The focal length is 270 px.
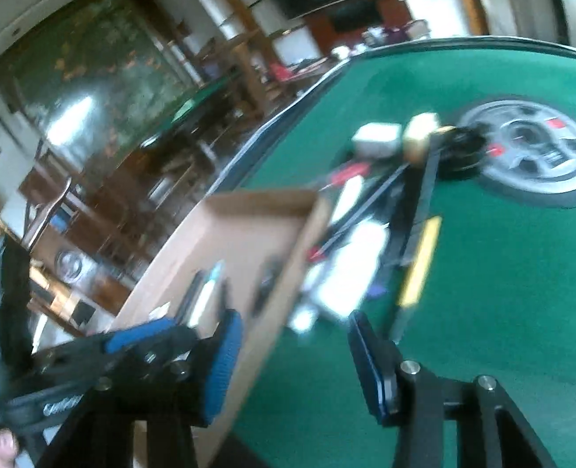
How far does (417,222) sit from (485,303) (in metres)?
0.086

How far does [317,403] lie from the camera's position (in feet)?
0.555

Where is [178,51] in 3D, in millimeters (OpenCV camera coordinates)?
(-1417, -2356, 2727)

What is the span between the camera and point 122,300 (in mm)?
762

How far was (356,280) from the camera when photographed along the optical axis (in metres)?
0.194

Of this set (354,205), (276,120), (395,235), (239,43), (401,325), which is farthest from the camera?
(239,43)

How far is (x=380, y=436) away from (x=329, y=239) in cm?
15.9

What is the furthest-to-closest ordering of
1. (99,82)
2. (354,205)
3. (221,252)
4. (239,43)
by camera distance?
1. (99,82)
2. (239,43)
3. (221,252)
4. (354,205)

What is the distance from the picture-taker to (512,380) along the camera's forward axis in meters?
0.110

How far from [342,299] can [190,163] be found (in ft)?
5.771

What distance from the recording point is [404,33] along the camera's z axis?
65.18 inches

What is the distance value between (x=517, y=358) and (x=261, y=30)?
128.75 inches

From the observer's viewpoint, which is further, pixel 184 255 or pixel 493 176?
pixel 184 255

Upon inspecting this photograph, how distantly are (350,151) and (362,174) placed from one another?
0.069 metres

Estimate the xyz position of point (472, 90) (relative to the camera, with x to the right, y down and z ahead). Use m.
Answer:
(0.287, -0.231, 0.314)

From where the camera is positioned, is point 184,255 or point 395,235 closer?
point 395,235

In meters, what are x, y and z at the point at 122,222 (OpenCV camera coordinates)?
(-1.304, -0.101, 1.867)

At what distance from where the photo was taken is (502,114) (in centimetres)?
25.1

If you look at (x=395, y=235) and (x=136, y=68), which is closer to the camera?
(x=395, y=235)

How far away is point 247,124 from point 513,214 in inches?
61.92

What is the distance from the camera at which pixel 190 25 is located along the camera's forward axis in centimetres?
261.3

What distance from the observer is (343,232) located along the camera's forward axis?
0.230 metres

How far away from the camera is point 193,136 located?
1.675 m
